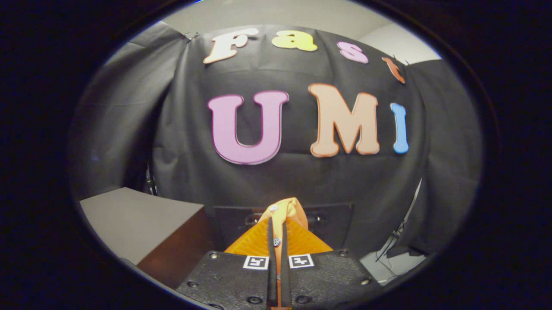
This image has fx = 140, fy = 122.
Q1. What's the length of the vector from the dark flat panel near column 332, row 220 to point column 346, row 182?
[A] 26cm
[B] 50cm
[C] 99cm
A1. A

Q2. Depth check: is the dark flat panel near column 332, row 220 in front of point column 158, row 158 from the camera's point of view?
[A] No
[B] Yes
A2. B

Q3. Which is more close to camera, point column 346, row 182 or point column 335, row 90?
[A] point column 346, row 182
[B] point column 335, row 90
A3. B

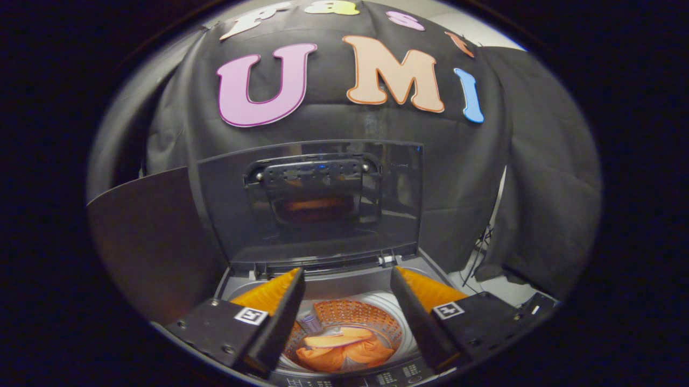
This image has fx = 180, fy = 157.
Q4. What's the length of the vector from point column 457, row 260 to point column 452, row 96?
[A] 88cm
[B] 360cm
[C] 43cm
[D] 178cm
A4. A

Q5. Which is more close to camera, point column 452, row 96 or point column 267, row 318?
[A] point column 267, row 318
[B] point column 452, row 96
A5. A

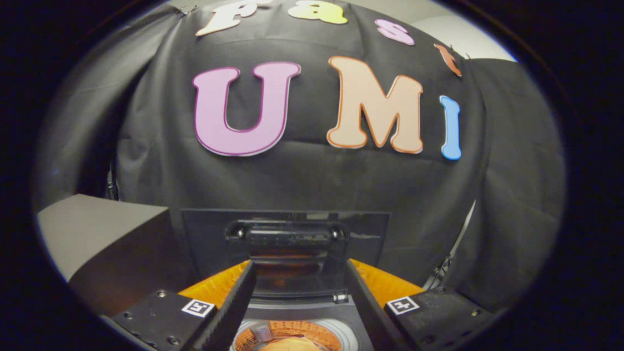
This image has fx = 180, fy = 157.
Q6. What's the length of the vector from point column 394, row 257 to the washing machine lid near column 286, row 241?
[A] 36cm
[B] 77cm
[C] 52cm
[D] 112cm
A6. C

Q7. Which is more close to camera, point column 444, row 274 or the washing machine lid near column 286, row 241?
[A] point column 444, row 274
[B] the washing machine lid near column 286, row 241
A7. B

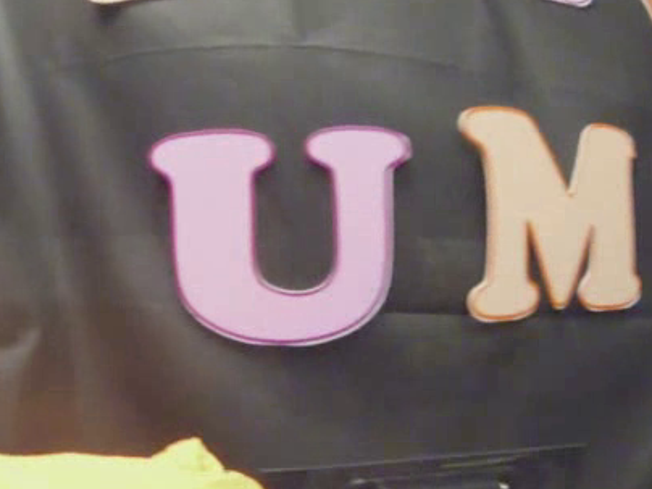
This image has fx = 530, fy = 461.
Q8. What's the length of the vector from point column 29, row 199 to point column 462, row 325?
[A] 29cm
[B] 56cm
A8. B

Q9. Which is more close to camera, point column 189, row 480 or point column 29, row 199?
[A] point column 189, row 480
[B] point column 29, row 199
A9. A

